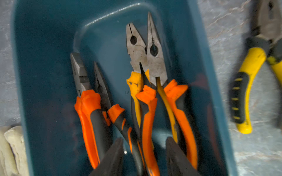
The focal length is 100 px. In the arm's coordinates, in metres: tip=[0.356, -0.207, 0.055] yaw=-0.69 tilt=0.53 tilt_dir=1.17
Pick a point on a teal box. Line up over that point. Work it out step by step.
Teal box: pixel (45, 45)
Spot straight below the gripper: (143, 139)
Gap right in the image ≈ -0.115 m
Gap up in the image ≈ 0.097 m
Image right, in the arm's axes = (cos(yaw), sin(yaw)) = (cos(-0.69), sin(-0.69)) = (0.771, -0.637)
Image up, in the arm's axes = (-sin(yaw), cos(yaw)) = (0.637, 0.771)
Move = gap right × image right + gap up × image up = -0.115 × (0.771, -0.637) + 0.097 × (0.637, 0.771) = (-0.027, 0.148) m
Goal = tip + move = (0.356, -0.207) + (-0.027, 0.148) = (0.329, -0.059) m
Length of the move = √((-0.027)² + 0.148²) = 0.150 m
Already lined up (within 0.02 m)? 0.150 ≥ 0.02, so no
